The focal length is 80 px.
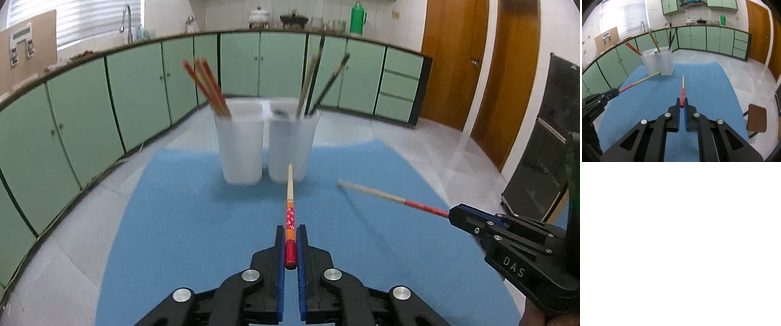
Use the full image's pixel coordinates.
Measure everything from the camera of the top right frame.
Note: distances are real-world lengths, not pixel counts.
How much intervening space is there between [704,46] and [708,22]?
0.69 m

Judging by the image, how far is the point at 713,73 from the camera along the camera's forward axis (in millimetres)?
342

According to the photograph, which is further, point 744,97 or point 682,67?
point 744,97

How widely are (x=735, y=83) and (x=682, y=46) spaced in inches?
73.97

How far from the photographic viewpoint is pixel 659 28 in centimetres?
195.5

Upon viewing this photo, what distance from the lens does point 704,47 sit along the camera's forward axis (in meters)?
1.87

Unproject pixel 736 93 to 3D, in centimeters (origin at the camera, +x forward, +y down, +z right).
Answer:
(79.8, 15.1, 71.0)

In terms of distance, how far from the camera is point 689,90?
0.28m

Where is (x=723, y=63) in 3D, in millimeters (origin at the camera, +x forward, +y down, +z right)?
(1393, -380, 862)

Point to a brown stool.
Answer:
(756, 119)

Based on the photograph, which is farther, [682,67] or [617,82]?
[617,82]

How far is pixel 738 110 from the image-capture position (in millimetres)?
180

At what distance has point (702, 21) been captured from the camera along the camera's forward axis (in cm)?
154.4

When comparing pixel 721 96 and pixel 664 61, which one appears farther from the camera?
pixel 664 61

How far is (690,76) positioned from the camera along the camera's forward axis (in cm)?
33.8

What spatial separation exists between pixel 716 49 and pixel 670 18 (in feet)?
6.76

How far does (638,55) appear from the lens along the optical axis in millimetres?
1283

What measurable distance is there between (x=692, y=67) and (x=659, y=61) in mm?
174
